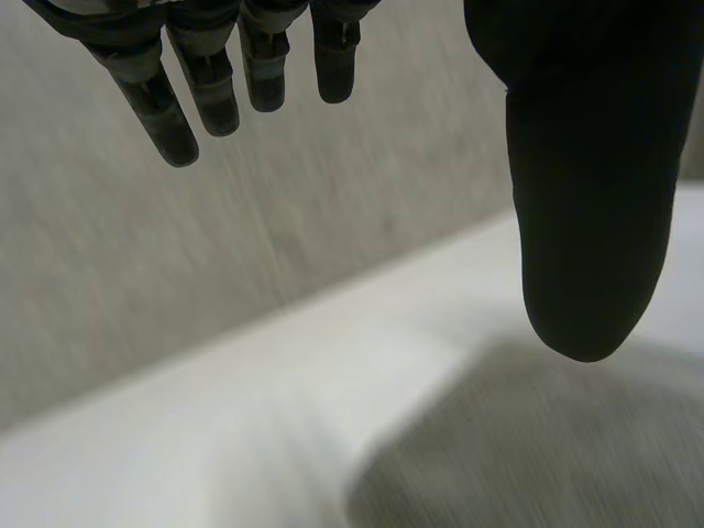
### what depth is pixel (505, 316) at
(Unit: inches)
19.2 inches

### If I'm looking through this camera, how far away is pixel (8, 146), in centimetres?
51.9 centimetres

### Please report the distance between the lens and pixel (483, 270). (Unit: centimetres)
62.8 centimetres

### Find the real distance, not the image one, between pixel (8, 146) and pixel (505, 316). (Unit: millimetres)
625 millimetres

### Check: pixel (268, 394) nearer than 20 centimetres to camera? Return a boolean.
False

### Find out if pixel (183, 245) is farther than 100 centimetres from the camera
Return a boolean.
False

